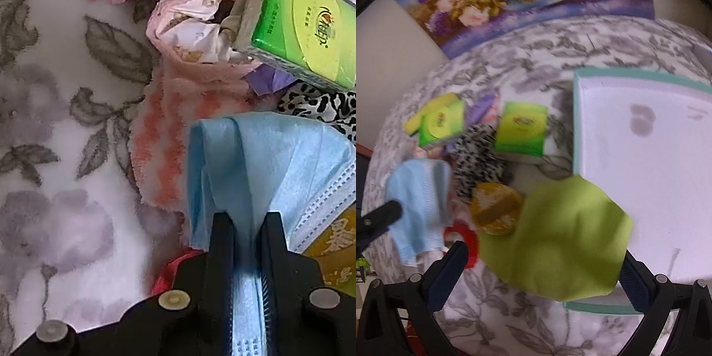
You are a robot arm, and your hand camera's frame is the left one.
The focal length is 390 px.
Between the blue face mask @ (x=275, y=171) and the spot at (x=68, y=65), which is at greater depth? the spot at (x=68, y=65)
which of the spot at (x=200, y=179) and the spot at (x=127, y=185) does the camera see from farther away the spot at (x=127, y=185)
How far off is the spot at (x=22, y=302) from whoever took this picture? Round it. approx. 19cm
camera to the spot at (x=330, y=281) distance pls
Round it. approx. 20cm
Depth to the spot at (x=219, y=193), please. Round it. approx. 12cm
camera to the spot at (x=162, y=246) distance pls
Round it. approx. 21cm
